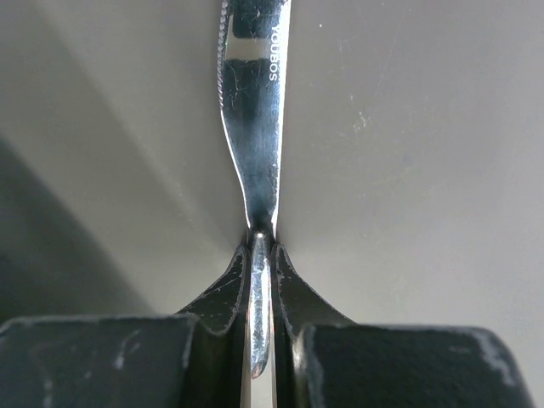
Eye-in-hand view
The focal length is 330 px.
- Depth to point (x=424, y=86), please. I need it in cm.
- 11.7 cm
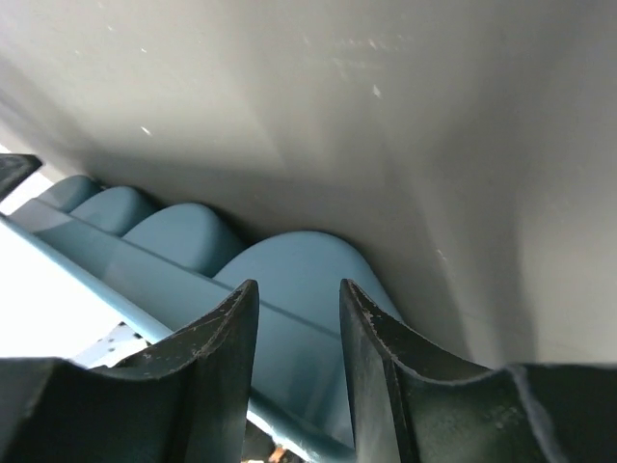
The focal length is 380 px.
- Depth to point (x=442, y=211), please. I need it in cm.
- 13.8 cm
